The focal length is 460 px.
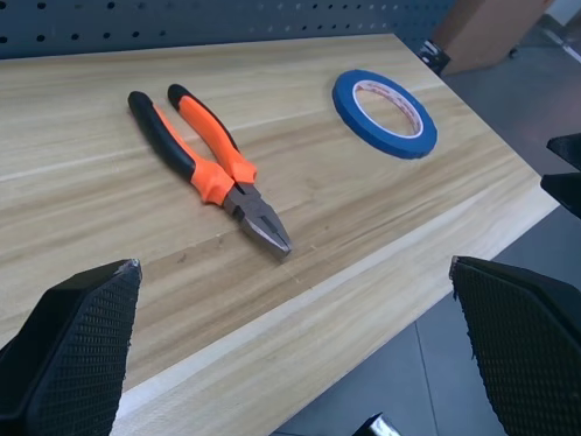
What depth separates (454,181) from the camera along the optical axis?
44.0 cm

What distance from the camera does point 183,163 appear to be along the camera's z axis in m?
0.288

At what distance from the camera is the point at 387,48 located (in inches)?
21.95

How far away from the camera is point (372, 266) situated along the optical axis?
322 millimetres

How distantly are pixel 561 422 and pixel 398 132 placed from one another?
402mm

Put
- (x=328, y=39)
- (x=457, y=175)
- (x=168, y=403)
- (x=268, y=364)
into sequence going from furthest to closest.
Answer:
(x=328, y=39)
(x=457, y=175)
(x=268, y=364)
(x=168, y=403)

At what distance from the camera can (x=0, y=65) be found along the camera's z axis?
0.288 metres

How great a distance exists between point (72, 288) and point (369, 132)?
0.362 metres

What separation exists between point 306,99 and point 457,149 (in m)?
0.172

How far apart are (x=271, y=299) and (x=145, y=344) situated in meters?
0.078

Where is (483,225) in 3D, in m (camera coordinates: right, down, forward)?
(0.169, 0.007, 0.415)

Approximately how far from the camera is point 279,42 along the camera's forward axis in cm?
45.9

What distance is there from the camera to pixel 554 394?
0.233 ft

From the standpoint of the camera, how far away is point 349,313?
287mm

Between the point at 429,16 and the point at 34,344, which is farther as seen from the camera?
the point at 429,16

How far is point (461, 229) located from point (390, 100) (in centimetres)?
16.3

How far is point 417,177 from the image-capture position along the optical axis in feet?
1.365

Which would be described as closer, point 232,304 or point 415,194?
point 232,304

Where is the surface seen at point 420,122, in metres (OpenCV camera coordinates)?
(0.128, -0.093, 0.466)

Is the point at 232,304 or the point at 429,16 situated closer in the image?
the point at 232,304

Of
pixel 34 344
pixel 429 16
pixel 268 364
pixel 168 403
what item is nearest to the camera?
pixel 34 344

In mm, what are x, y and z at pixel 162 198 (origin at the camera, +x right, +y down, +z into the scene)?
(-79, -12, 280)

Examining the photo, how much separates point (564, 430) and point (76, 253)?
0.224 m
